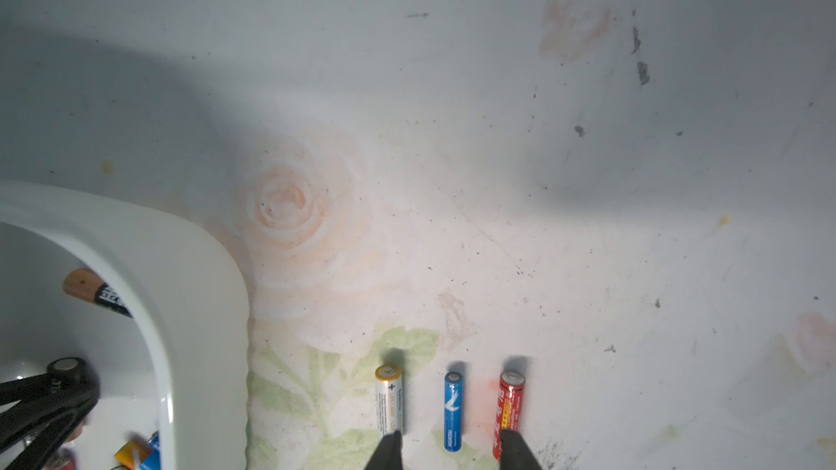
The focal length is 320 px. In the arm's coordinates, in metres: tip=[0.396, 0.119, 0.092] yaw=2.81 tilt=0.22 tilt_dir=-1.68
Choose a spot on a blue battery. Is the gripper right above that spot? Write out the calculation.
Blue battery: at (453, 378)
Going straight down, the gripper lands at: (450, 322)
Offset right in the image ~ 0.002 m
Offset up in the image ~ -0.029 m
Image right, in the arm's axes = (cos(yaw), sin(yaw)) = (cos(2.81), sin(2.81)) = (-0.946, 0.326)
Image up, in the arm's axes = (-sin(yaw), cos(yaw)) = (-0.326, -0.946)
Move = offset right * image right + offset up * image up = 0.002 * (-0.946, 0.326) + (-0.029) * (-0.326, -0.946) = (0.008, 0.028) m
New position = tip + move = (0.396, 0.119) + (0.008, 0.028) = (0.404, 0.147) m
Length of the move = sqrt(0.008**2 + 0.028**2) = 0.029 m
Lined up (within 0.02 m)? 0.029 >= 0.02, so no
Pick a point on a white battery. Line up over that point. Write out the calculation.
White battery: at (389, 386)
Going straight down, the gripper lands at: (450, 322)
Offset right in the image ~ -0.031 m
Offset up in the image ~ -0.031 m
Image right, in the arm's axes = (cos(yaw), sin(yaw)) = (cos(2.81), sin(2.81)) = (-0.946, 0.326)
Image up, in the arm's axes = (-sin(yaw), cos(yaw)) = (-0.326, -0.946)
Move = offset right * image right + offset up * image up = -0.031 * (-0.946, 0.326) + (-0.031) * (-0.326, -0.946) = (0.039, 0.019) m
New position = tip + move = (0.396, 0.119) + (0.039, 0.019) = (0.435, 0.138) m
Length of the move = sqrt(0.039**2 + 0.019**2) = 0.043 m
Lined up before moving (within 0.02 m)? 0.043 >= 0.02, so no
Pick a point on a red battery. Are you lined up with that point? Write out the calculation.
Red battery: at (512, 380)
Going straight down, the gripper lands at: (450, 322)
Offset right in the image ~ 0.034 m
Offset up in the image ~ -0.027 m
Image right, in the arm's axes = (cos(yaw), sin(yaw)) = (cos(2.81), sin(2.81)) = (-0.946, 0.326)
Image up, in the arm's axes = (-sin(yaw), cos(yaw)) = (-0.326, -0.946)
Move = offset right * image right + offset up * image up = 0.034 * (-0.946, 0.326) + (-0.027) * (-0.326, -0.946) = (-0.023, 0.037) m
New position = tip + move = (0.396, 0.119) + (-0.023, 0.037) = (0.373, 0.156) m
Length of the move = sqrt((-0.023)**2 + 0.037**2) = 0.044 m
Lined up (within 0.02 m)? 0.044 >= 0.02, so no
